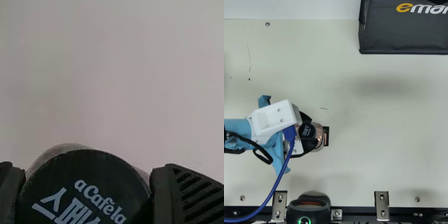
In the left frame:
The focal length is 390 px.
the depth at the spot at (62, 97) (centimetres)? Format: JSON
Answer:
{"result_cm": 30.2}
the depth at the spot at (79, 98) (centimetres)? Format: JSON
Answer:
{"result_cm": 30.3}
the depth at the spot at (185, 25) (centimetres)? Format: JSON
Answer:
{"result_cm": 33.5}
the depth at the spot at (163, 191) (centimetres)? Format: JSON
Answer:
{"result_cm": 11.0}
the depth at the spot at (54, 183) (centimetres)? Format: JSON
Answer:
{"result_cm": 10.8}
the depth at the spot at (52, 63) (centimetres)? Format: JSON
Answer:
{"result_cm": 31.3}
